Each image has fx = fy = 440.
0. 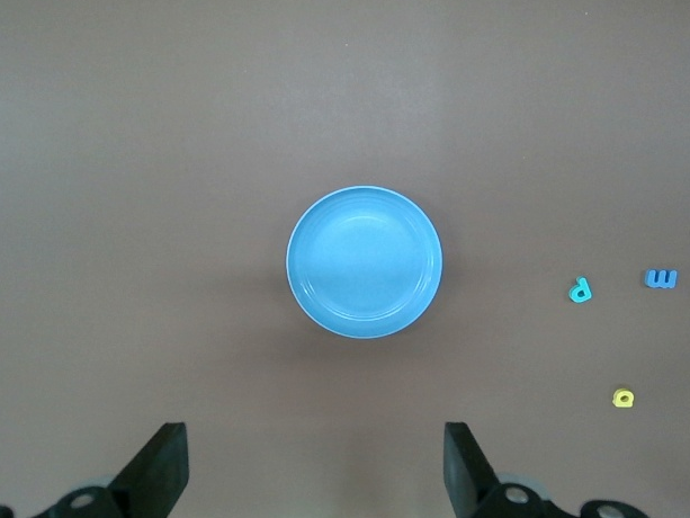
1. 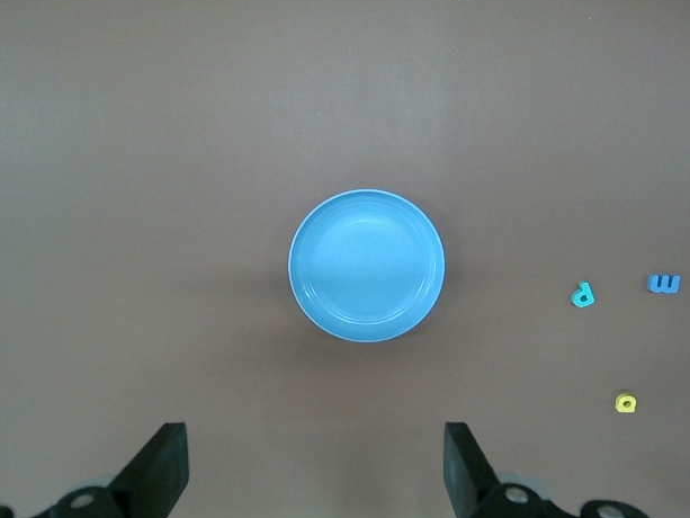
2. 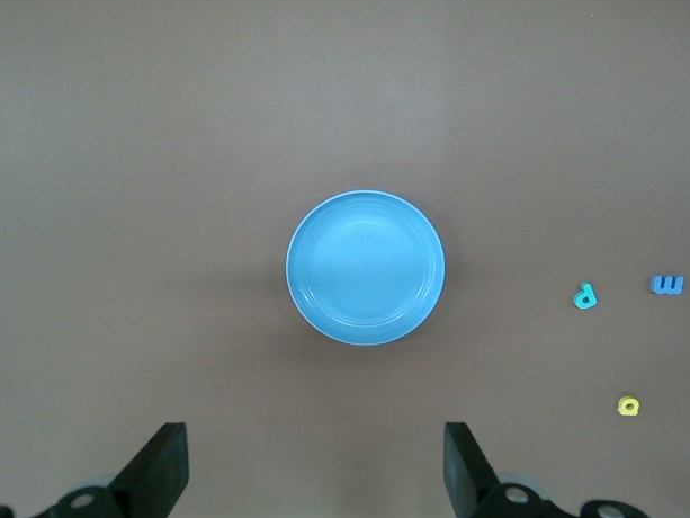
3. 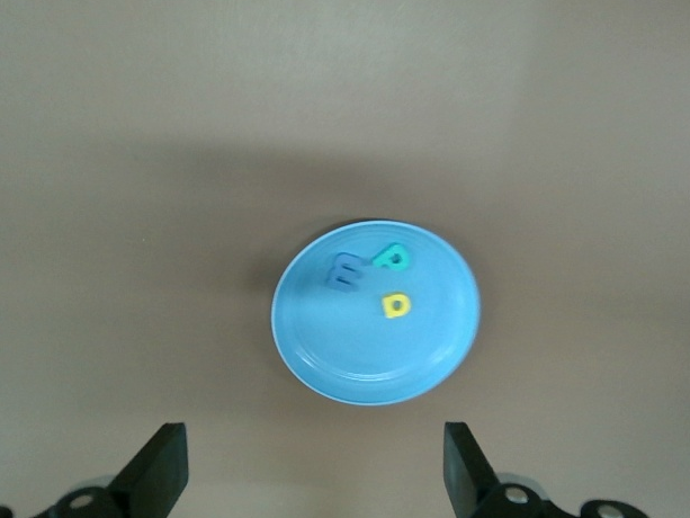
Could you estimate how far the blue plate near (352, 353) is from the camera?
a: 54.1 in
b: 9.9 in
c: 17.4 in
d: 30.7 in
c
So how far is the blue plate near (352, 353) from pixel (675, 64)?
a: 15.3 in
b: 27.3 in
a
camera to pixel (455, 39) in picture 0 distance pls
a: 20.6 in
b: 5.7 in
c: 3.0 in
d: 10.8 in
a
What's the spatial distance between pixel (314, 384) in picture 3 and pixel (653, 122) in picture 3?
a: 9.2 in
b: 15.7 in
b
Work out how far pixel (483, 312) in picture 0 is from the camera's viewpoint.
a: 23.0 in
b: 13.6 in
a
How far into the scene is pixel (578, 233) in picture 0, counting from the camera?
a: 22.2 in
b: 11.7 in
a
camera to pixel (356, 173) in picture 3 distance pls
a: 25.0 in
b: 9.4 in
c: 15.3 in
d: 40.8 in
c
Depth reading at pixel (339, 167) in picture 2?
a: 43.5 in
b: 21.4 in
b
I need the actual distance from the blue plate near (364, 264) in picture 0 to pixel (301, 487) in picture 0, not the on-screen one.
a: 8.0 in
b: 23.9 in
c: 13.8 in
c
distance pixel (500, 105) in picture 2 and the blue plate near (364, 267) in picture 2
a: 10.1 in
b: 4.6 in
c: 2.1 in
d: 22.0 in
a
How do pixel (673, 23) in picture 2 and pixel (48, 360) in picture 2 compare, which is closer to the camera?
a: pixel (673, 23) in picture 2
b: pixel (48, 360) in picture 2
a
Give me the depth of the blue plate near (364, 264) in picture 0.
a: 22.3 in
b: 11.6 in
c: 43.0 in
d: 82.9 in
a
